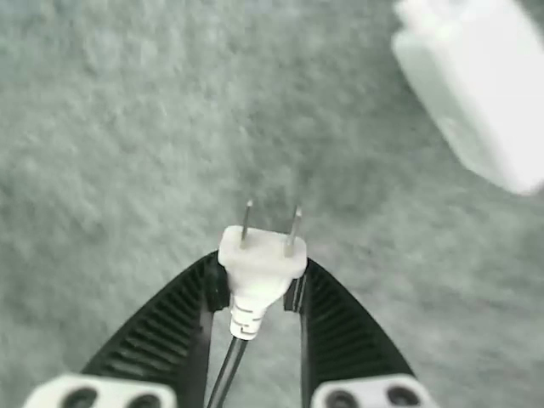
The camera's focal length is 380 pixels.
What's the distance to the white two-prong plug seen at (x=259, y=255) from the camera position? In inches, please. 4.4in.
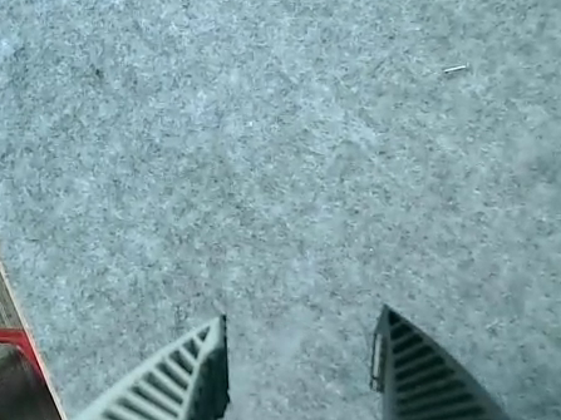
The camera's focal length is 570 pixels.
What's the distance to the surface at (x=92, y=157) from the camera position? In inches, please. 9.8in.
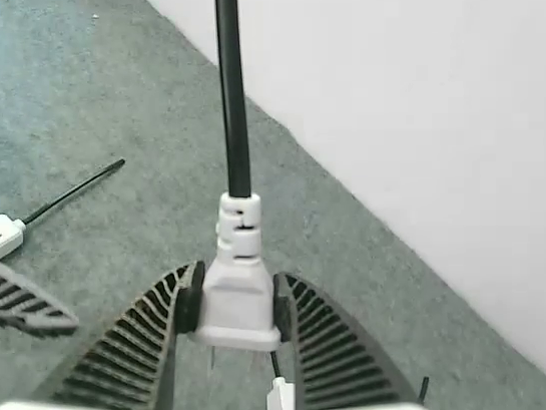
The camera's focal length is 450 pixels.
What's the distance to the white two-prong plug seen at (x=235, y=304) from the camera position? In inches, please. 4.6in.
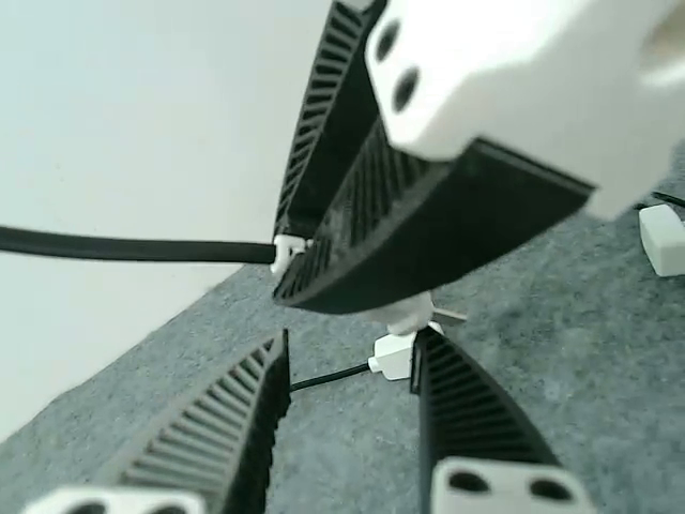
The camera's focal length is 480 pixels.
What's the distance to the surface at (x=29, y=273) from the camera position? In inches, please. 17.6in.
